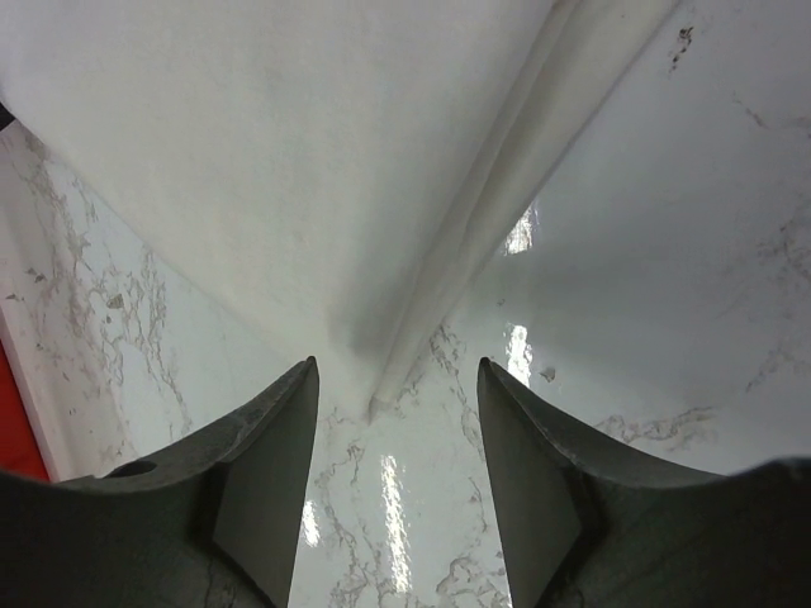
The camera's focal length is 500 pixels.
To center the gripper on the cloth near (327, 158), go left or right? left
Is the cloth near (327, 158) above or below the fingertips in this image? above
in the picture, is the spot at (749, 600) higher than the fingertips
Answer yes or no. no
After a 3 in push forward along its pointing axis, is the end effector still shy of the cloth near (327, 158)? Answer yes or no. no
